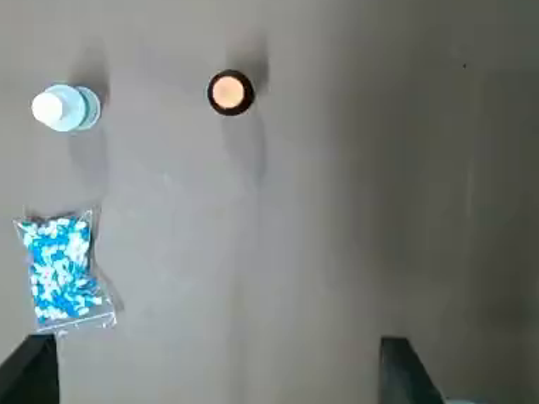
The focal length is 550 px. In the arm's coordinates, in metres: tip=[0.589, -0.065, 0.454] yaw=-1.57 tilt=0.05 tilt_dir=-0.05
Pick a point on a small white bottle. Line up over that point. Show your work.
Small white bottle: pixel (65, 109)
Spot straight below the gripper: (249, 180)
Gap right in the image ≈ -0.174 m
Gap up in the image ≈ 0.077 m
Image right, in the arm's axes = (cos(yaw), sin(yaw)) = (cos(-1.57), sin(-1.57)) = (0.001, -1.000)
Image up, in the arm's axes = (-sin(yaw), cos(yaw)) = (1.000, 0.001)
Move = gap right × image right + gap up × image up = -0.174 × (0.001, -1.000) + 0.077 × (1.000, 0.001) = (0.077, 0.174) m
Goal = tip + move = (0.589, -0.065) + (0.077, 0.174) = (0.666, 0.109) m
Distance to move = √(0.077² + 0.174²) = 0.190 m
Lined up before the move (within 0.02 m)? 0.190 ≥ 0.02, so no
